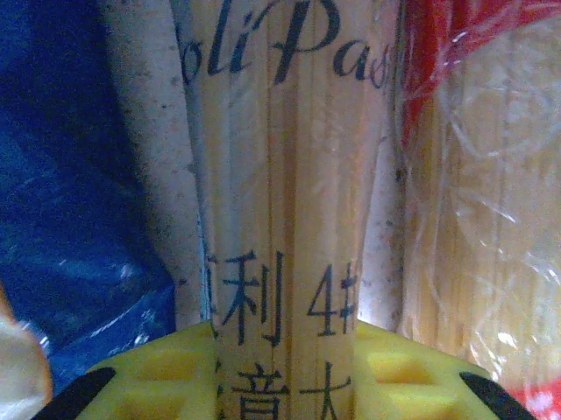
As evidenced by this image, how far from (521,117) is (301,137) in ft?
0.27

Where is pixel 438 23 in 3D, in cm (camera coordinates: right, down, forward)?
(4.6, -5.4, 9.7)

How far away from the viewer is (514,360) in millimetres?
107

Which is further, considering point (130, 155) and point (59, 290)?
point (130, 155)

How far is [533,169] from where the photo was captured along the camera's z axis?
9.9cm

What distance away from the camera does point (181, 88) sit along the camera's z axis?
111 millimetres

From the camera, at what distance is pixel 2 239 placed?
0.07 metres

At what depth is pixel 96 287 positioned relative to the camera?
0.09 meters

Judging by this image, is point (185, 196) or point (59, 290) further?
point (185, 196)

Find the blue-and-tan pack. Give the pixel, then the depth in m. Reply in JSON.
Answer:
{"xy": [280, 219], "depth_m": 0.053}

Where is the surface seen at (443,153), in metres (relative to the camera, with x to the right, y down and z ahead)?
(0.049, -0.017, 0.102)

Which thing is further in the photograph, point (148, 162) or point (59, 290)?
point (148, 162)

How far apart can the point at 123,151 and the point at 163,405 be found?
0.223 feet

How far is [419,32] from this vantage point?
101 millimetres

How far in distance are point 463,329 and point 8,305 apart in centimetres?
12.6

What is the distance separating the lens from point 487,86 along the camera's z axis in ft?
0.31

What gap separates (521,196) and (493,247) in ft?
0.06

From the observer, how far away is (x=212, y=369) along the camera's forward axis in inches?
2.49
